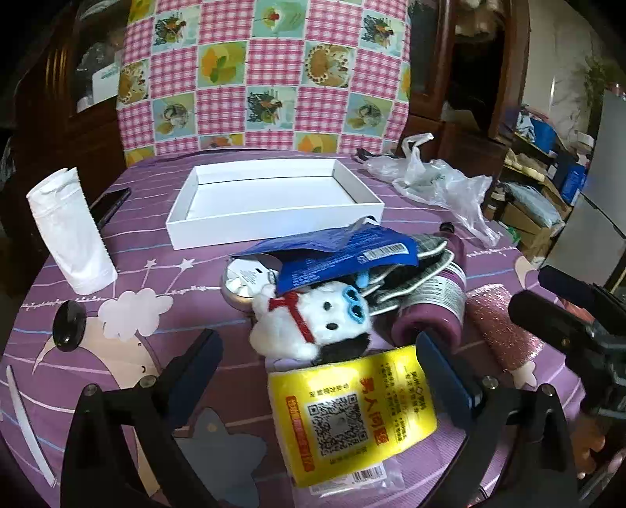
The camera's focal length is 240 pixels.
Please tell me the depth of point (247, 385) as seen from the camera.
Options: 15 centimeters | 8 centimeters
15 centimeters
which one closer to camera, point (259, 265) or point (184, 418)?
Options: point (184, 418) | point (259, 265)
point (184, 418)
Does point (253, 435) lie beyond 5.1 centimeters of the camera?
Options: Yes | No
Yes
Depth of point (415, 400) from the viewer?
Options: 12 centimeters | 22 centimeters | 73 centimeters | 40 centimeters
12 centimeters
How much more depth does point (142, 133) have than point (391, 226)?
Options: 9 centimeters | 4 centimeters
9 centimeters
